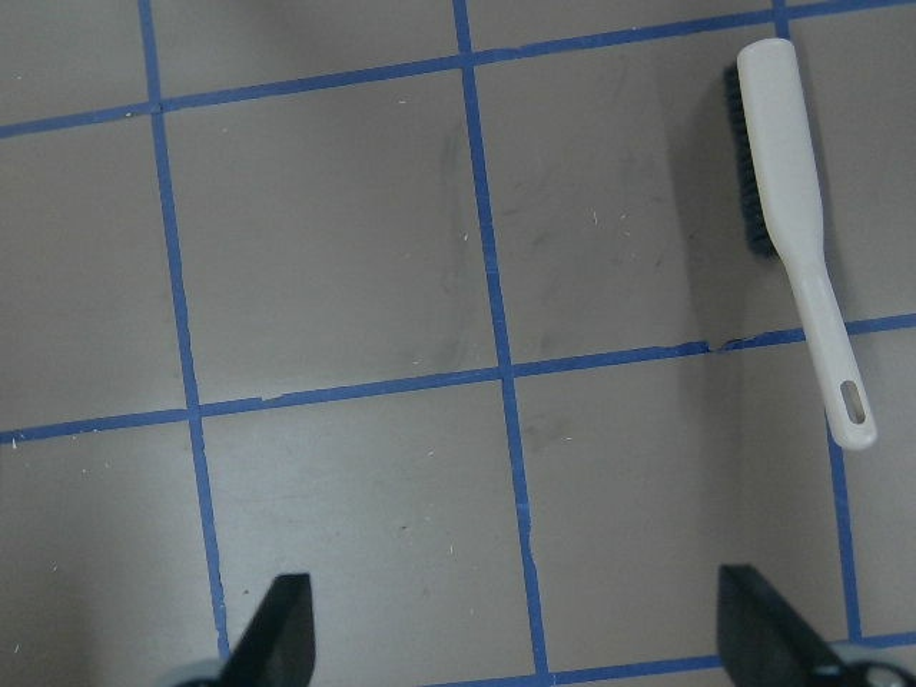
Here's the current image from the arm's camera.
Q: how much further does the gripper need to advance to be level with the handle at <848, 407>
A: 25.8 cm
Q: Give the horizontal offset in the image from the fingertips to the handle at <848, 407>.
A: 22.8 cm right
